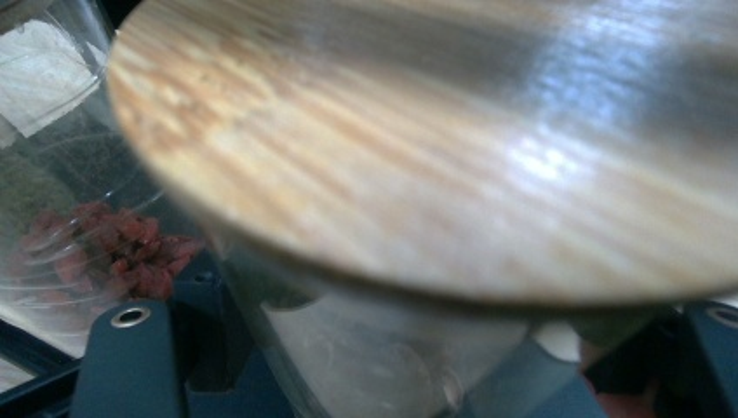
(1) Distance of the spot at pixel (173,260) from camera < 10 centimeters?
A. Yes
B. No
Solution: B. No
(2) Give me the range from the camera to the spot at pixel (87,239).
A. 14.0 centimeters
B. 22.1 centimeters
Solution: A. 14.0 centimeters
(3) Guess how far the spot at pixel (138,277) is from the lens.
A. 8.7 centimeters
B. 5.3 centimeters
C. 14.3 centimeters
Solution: C. 14.3 centimeters
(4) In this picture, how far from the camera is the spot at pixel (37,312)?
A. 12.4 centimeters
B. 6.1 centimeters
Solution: A. 12.4 centimeters
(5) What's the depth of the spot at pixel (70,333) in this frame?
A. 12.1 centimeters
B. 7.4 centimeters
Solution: A. 12.1 centimeters
